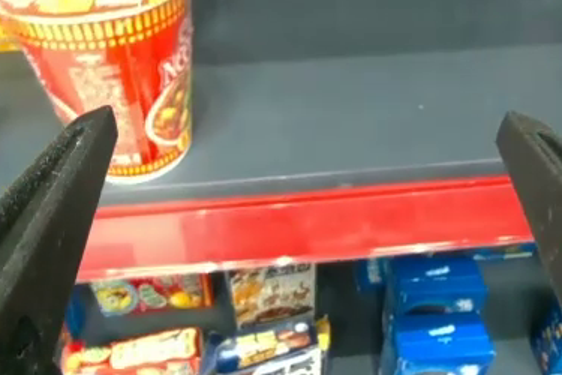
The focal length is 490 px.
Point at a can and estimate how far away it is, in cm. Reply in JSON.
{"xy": [90, 2], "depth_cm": 20.8}
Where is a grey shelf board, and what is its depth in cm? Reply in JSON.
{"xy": [366, 66], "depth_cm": 34.4}
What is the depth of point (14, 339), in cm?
7.6
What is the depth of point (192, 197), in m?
0.265
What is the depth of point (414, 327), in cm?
49.7
